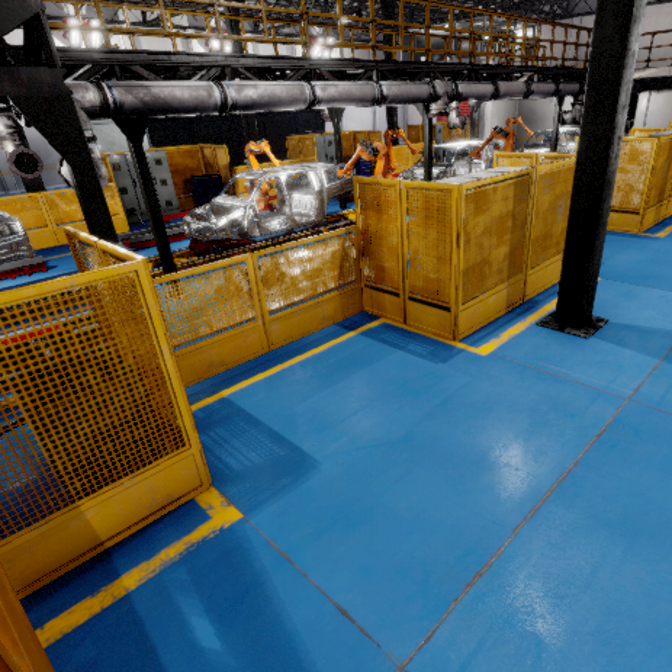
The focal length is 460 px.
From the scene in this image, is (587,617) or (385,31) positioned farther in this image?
(385,31)

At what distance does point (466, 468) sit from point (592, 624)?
1703mm

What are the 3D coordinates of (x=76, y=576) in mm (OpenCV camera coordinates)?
(-2032, 1920, 3866)

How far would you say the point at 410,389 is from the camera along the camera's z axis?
5.80m

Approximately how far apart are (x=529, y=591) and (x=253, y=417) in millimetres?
3515

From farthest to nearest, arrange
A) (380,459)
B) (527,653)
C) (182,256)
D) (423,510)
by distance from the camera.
(182,256), (380,459), (423,510), (527,653)

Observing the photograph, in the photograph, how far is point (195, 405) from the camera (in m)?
6.00

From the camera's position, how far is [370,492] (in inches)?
168

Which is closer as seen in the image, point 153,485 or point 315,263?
point 153,485

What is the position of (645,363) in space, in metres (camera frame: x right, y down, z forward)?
(4.12, 0.37, 5.74)

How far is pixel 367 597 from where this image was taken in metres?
3.33

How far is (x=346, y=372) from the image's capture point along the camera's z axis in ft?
20.9

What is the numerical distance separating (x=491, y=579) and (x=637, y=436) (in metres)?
2.46

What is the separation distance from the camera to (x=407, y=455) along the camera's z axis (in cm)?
469

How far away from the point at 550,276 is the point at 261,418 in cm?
612

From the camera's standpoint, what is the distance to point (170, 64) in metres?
8.59

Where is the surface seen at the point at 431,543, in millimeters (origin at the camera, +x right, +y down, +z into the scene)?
(795, 1705, 3673)

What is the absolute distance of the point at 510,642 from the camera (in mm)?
2889

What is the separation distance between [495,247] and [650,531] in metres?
4.54

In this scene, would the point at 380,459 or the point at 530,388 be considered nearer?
the point at 380,459

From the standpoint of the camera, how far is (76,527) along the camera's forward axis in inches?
154

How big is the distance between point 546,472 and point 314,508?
87.6 inches

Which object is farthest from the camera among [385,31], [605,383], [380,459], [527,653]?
[385,31]
